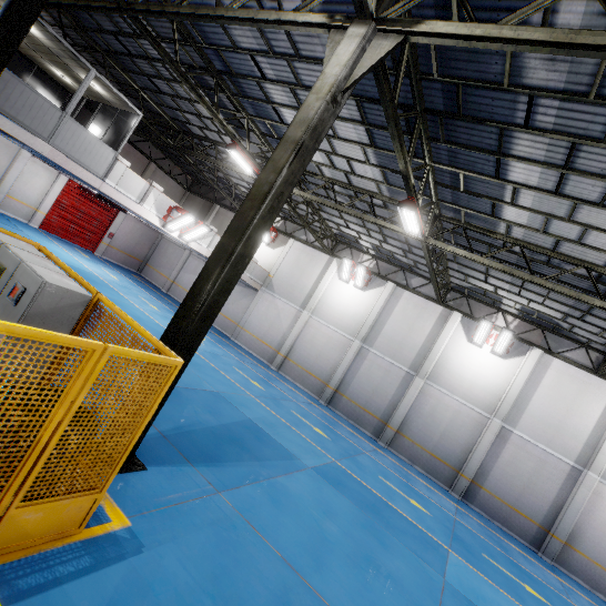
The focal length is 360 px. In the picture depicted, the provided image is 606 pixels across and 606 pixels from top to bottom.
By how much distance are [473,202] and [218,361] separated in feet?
38.7

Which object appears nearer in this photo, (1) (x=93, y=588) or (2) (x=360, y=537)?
(1) (x=93, y=588)

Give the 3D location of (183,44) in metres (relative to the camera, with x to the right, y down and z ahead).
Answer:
(-3.78, -8.24, 12.07)

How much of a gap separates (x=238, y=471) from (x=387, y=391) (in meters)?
12.9

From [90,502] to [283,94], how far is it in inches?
457

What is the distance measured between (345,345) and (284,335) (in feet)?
13.7

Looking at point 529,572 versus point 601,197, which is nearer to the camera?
point 601,197

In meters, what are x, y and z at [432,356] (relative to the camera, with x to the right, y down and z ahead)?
(6.79, 2.85, 18.09)

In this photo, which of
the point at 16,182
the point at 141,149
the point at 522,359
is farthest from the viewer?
the point at 141,149

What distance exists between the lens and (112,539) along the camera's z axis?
4177mm

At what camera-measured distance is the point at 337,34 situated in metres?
6.29

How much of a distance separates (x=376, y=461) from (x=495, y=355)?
809 cm

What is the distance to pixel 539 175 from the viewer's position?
8259mm

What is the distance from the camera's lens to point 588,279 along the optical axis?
10.8 meters

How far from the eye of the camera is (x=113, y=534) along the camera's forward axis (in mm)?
4261

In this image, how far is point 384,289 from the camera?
20.4 meters

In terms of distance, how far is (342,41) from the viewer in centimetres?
593

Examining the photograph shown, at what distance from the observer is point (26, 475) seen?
130 inches

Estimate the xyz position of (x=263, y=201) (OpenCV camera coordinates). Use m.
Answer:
(-0.59, -1.55, 5.61)

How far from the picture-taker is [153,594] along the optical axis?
12.4 feet

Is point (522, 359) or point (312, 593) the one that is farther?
point (522, 359)

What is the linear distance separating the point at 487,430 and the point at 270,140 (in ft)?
53.1

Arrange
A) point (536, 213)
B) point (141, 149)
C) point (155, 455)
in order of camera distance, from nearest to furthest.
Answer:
point (155, 455)
point (536, 213)
point (141, 149)
